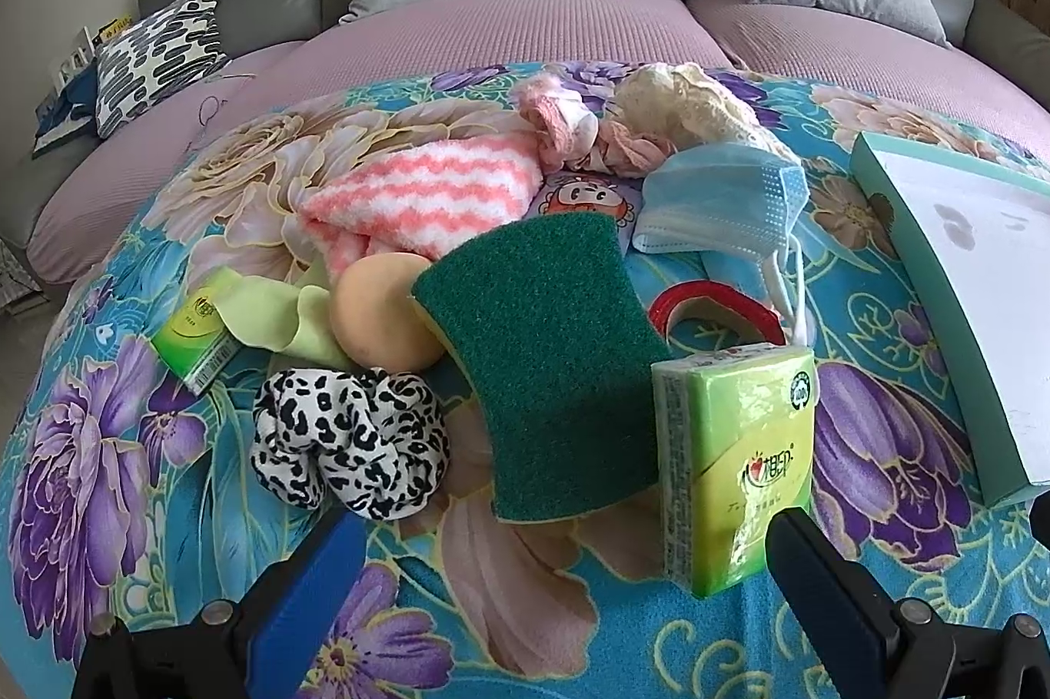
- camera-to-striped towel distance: 18.7 cm
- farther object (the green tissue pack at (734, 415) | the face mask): The face mask
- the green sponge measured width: 5.9 cm
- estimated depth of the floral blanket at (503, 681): 12.3 cm
